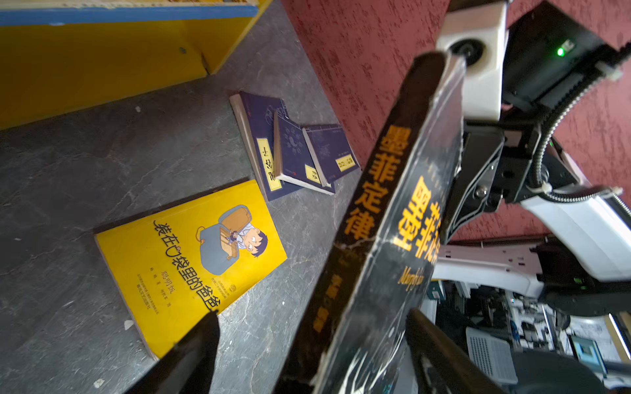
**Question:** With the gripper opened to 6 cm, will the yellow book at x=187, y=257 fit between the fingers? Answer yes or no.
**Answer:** no

